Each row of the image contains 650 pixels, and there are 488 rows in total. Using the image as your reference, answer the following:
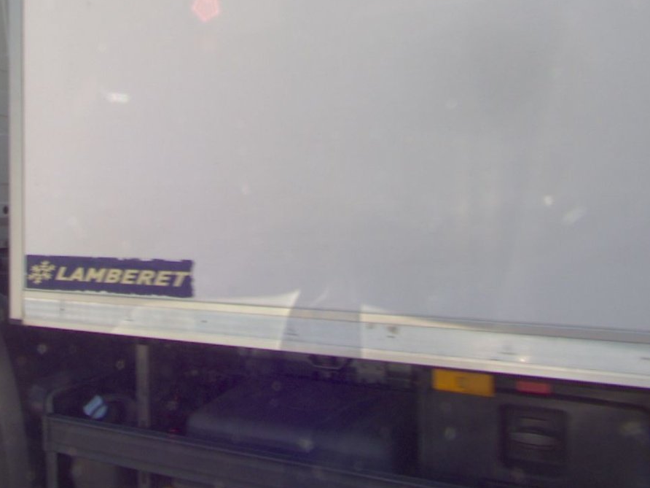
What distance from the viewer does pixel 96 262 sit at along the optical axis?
6.18 ft

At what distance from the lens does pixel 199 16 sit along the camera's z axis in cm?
165

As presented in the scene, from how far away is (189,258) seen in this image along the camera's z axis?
1.71 meters

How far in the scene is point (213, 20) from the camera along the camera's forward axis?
5.76 feet

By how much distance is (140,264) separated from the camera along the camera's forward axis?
5.87 ft
